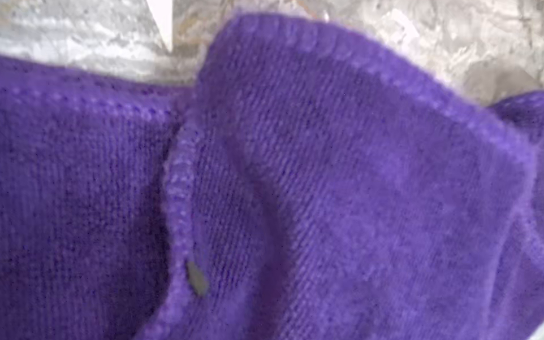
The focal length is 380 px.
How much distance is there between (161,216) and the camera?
0.087 meters

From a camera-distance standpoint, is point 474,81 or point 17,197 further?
point 474,81

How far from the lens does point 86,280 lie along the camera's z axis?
0.260 feet

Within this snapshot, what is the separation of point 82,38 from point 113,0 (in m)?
0.011

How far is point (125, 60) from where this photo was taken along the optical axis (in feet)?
0.296

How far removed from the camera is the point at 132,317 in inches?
3.27

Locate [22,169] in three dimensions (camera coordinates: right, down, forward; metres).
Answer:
(-0.053, 0.000, 0.074)

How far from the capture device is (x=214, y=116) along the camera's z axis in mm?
89

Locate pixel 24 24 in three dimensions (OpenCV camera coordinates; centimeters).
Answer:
(-5.3, -2.9, 7.9)

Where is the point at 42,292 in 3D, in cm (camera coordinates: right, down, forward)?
(-5.0, 2.5, 7.5)

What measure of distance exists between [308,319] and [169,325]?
3.4cm

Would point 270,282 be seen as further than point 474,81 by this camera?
No

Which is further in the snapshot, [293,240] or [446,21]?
[446,21]

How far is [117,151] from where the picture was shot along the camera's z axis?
0.276ft

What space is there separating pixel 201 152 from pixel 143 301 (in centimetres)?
3.6

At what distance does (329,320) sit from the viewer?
0.095m

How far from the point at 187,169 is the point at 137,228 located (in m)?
0.018

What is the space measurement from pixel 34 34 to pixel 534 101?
16.7 cm

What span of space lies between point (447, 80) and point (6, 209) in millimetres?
146

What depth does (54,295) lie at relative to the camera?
7.6cm

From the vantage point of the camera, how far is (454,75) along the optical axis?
15.4cm
